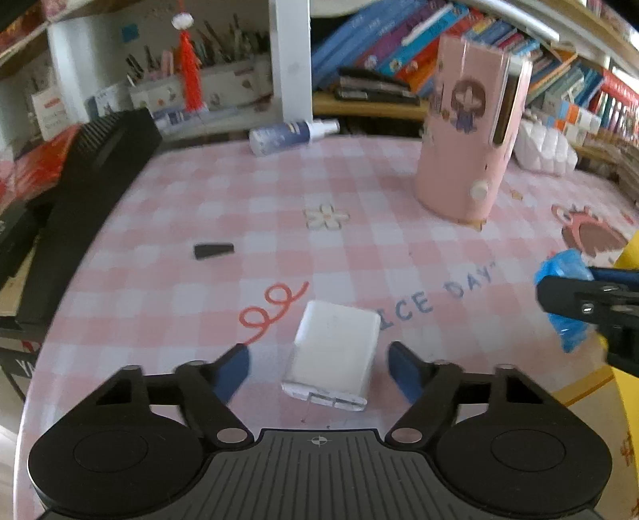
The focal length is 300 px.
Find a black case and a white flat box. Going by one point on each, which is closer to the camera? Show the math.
Black case: at (92, 192), depth ~ 24.8 cm
White flat box: at (333, 353), depth ~ 14.8 cm
Compare the depths: 14.8 < 24.8
Answer: white flat box
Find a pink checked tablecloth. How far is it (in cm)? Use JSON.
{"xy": [239, 199], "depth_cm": 27.9}
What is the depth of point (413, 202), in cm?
27.7
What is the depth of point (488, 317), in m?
0.190
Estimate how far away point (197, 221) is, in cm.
25.8
